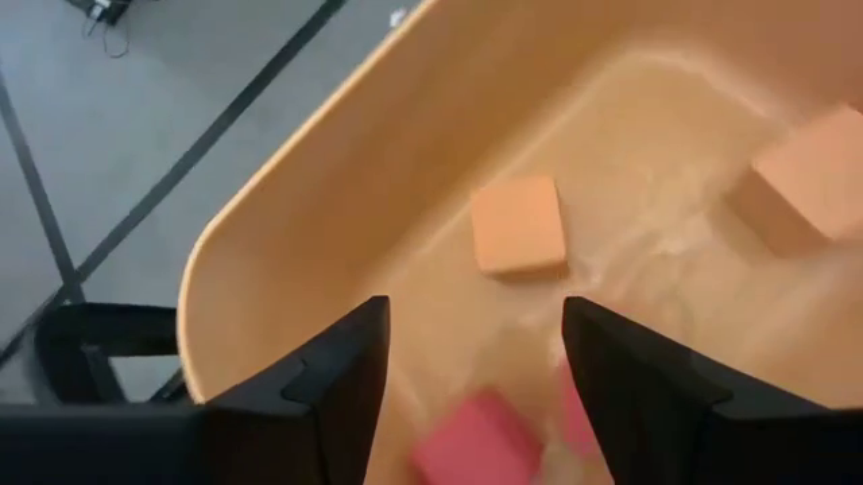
Prompt: For the part of the orange bin @ column 625, row 96 to be deleted by the crop, which half of the frame should be trimmed off, right or left?
Response: right

Prompt: Stitching this image onto the left end of a panorama, would the orange-tan block @ column 796, row 197 sit nearer the stitch line than the far edge?
Response: yes

